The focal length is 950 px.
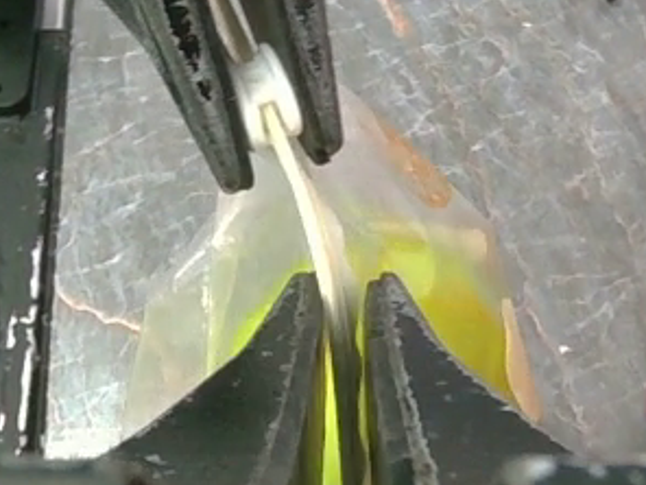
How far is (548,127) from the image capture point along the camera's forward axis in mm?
444

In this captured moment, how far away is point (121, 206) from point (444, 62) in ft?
0.561

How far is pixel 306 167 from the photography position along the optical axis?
15.2 centimetres

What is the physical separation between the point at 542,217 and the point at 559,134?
4.7 centimetres

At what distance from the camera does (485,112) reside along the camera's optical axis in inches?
17.64

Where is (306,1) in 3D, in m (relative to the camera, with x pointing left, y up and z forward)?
(0.002, 0.035, 0.135)

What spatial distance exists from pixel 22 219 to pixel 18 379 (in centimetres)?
7.4

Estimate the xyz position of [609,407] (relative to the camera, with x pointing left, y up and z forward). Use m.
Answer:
(-0.116, -0.066, 0.382)

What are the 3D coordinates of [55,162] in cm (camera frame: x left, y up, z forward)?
(12.3, 3.7, 44.0)

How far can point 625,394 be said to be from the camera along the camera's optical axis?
384 millimetres

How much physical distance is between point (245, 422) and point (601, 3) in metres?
0.443

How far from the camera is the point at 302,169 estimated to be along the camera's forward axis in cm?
15.0

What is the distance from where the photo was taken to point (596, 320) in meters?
0.399

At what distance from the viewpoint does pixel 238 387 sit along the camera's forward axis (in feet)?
0.322

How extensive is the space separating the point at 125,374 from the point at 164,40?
0.275m

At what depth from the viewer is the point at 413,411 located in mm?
91

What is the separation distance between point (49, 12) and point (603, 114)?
0.280 m

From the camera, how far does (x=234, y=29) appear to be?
5.61 inches
